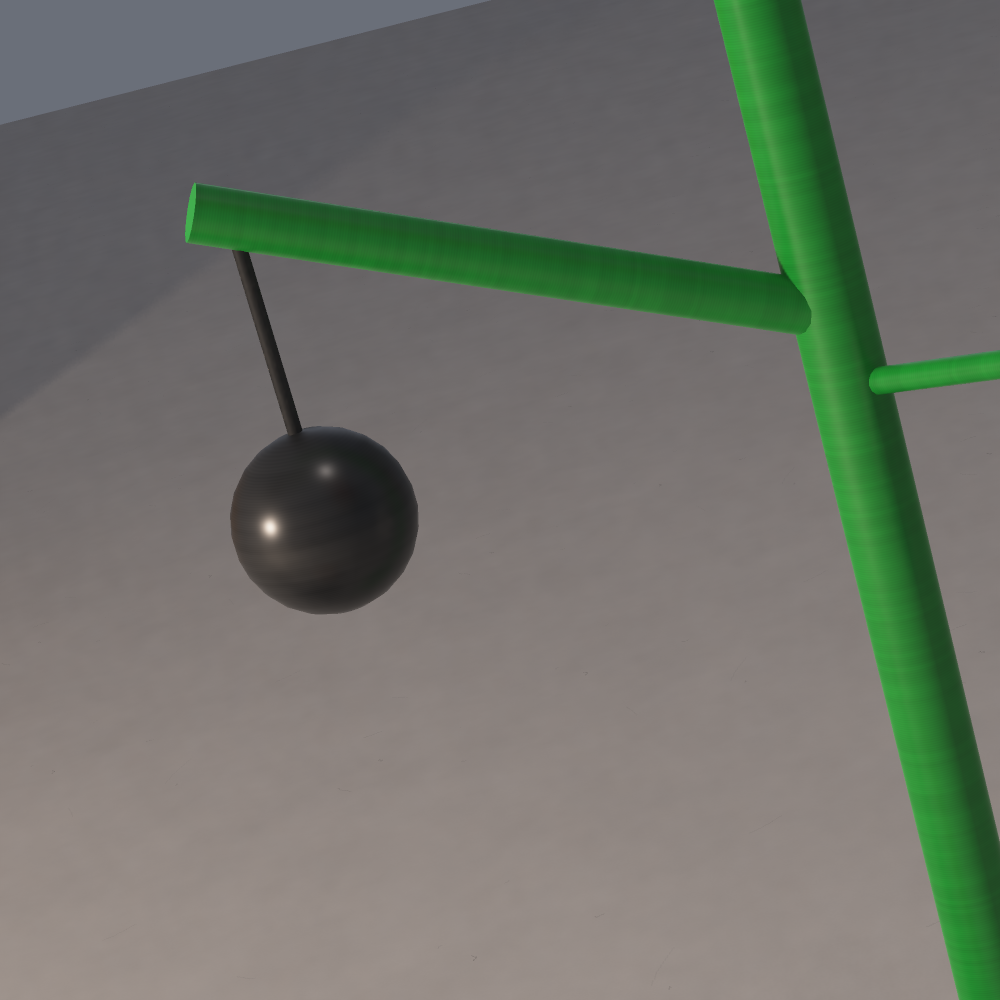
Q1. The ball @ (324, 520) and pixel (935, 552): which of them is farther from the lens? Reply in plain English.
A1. Depth comparison of the ball @ (324, 520) and pixel (935, 552): the farther is pixel (935, 552).

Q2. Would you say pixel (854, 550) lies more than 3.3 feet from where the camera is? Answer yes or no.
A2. no

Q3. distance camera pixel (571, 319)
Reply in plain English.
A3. The range from the camera to pixel (571, 319) is 7.2 feet.

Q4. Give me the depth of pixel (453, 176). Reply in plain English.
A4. From the lens, pixel (453, 176) is about 10.1 feet away.

